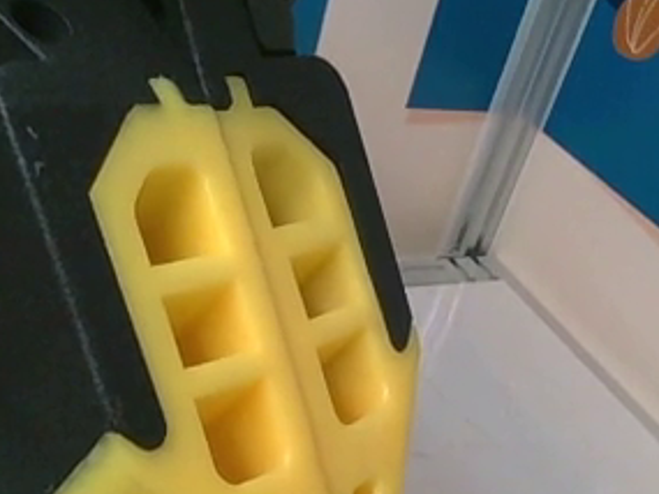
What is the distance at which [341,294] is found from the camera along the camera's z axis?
11.5 centimetres

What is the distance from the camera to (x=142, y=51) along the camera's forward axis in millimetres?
106

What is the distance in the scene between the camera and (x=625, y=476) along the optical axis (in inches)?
27.21

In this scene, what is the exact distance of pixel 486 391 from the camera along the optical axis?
741 millimetres

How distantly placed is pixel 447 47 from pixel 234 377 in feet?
2.613

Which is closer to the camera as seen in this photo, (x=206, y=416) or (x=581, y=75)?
(x=206, y=416)

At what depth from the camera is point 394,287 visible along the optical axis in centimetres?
12.1

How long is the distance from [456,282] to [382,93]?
0.200 metres

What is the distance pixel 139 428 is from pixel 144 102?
1.37 inches

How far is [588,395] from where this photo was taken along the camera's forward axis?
77.4 centimetres

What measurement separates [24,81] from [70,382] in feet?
0.095

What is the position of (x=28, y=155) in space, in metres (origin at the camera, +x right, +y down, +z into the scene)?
(-0.028, -0.008, 0.086)

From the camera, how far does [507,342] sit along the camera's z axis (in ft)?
2.677

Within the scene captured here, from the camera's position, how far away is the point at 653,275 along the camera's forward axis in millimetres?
799

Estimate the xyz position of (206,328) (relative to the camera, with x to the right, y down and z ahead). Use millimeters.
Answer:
(-14, 9, 101)

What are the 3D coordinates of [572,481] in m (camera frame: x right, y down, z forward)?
(0.185, 0.178, 0.670)

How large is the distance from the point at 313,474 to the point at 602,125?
0.804m

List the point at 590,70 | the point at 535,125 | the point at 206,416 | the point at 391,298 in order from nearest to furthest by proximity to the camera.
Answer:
1. the point at 206,416
2. the point at 391,298
3. the point at 590,70
4. the point at 535,125

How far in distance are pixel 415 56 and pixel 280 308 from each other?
769 millimetres

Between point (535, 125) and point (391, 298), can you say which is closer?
point (391, 298)

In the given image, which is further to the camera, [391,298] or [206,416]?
[391,298]

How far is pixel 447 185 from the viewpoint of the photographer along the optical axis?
959 millimetres

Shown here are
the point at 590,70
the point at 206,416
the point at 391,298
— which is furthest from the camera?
the point at 590,70
